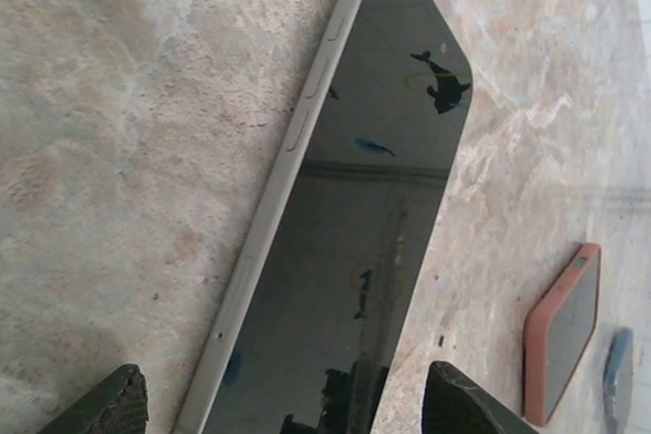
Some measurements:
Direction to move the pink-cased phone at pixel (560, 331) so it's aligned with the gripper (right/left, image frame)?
left
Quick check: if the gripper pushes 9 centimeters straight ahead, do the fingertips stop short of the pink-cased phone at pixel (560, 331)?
yes
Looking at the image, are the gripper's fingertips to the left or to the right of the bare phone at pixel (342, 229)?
left
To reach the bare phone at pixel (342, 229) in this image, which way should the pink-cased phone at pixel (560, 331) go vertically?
up
